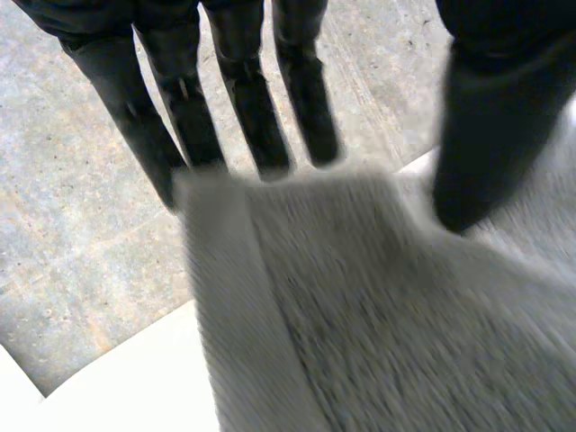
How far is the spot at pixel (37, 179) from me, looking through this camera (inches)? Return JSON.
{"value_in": 16.9}
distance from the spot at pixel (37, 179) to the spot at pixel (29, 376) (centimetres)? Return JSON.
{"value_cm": 24.6}
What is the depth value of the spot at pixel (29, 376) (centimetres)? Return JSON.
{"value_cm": 43.7}
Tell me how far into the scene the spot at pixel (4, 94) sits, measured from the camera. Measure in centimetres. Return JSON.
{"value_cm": 41.4}
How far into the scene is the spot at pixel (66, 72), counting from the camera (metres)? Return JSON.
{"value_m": 0.424}
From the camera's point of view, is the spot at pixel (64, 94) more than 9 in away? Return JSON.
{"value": true}
